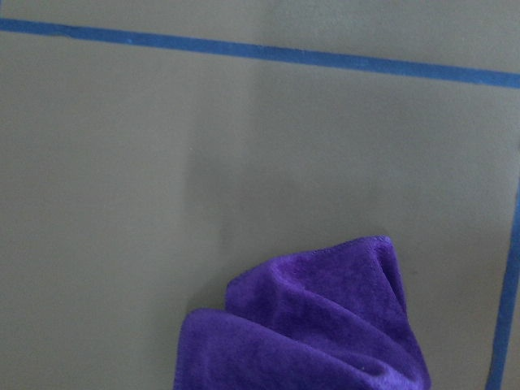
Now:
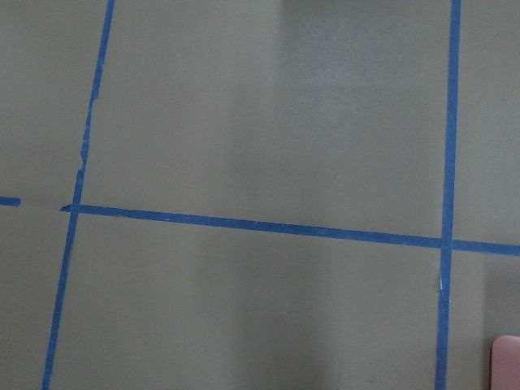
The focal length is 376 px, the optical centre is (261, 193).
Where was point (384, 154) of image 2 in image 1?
out of view
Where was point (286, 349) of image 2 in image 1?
[299, 228]
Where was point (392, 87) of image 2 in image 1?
out of view
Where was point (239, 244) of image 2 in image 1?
[236, 79]
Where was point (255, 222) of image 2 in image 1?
[262, 47]
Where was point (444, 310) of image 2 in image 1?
out of view
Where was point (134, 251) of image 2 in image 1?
[80, 87]
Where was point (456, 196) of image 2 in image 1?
out of view
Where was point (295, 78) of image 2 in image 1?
out of view
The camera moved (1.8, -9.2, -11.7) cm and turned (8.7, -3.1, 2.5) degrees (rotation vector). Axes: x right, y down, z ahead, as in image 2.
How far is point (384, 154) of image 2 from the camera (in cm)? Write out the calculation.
Match in image 1: out of view, so can't triangulate
Estimated depth ≈ 38.4 cm
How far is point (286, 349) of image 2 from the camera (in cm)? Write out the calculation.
Match in image 1: (299, 228)
Lens distortion: small
Without the rotation = (299, 228) rotated by (-8.7, 3.1, -2.5) degrees = (324, 285)
Disparity in y = 285 - 349 = -64 px
Pixels from centre = 285 - 193 = 92 px
Depth = (focal length * move down - pixels from centre * move ahead) / disparity = (376 * (-9.2) - 92 * (-11.7)) / (-64) = (-3459.2 - (-1076.4)) / (-64) = -2382.8 / (-64) = 37.2 cm
